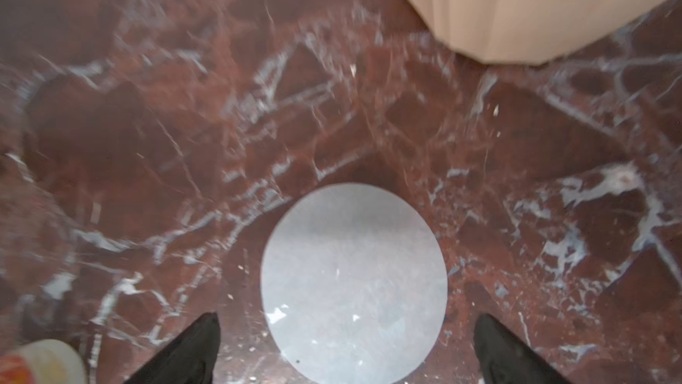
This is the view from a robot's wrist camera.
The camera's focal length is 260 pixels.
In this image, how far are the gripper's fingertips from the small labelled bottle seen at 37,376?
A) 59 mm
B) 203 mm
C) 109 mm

B) 203 mm

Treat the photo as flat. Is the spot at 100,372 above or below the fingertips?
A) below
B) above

A) below

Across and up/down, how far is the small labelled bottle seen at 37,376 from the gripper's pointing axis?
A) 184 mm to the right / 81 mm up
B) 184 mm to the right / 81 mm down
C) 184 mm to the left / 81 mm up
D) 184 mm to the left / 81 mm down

D) 184 mm to the left / 81 mm down

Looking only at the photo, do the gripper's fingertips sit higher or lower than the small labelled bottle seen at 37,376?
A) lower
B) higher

B) higher

